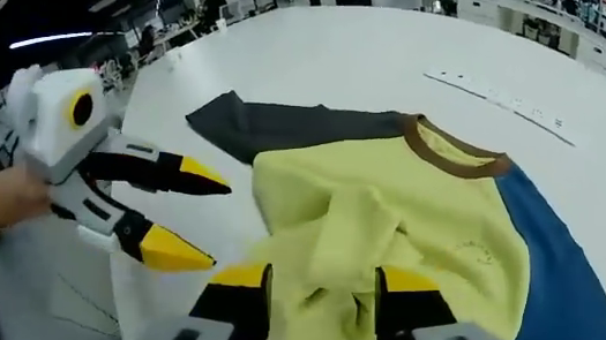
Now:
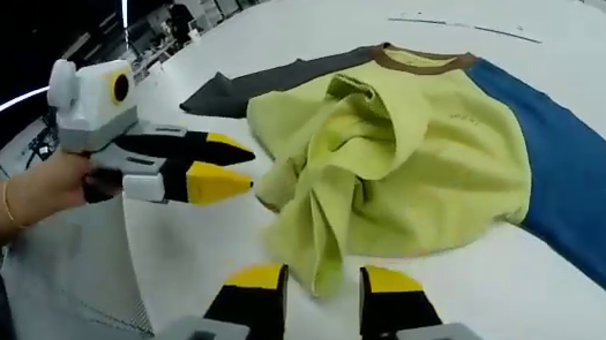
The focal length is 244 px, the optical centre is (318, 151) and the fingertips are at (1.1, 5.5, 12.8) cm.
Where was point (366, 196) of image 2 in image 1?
[358, 319]
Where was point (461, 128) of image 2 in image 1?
[472, 265]
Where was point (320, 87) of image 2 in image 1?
[339, 158]
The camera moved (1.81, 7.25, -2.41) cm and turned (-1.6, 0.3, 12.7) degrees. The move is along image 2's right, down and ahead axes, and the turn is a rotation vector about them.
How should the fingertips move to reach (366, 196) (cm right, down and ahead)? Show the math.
Match in image 1: (358, 319)
Lens distortion: too large to triangulate
Depth by eye ~ 16.0 cm
Right of the camera = (x - centre x) * depth / focal length = (366 - 318) * 16.0 / 244 = 3.1 cm
Down from the camera = (y - centre y) * depth / focal length = (196 - 151) * 16.0 / 244 = 3.0 cm
From the fingertips = (right, down, depth) - fingertips = (3.1, 3.0, 16.0) - (1.1, 5.5, 12.8) = (2.0, -2.5, 3.2) cm
Between the fingers? no
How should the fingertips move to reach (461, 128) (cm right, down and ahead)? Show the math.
Match in image 1: (472, 265)
Lens distortion: too large to triangulate
Depth by eye ~ 16.5 cm
Right of the camera ~ 11.0 cm
Down from the camera ~ -1.8 cm
From the fingertips = (right, down, depth) - fingertips = (11.0, -1.8, 16.5) - (1.1, 5.5, 12.8) = (9.9, -7.3, 3.7) cm
Between the fingers? no
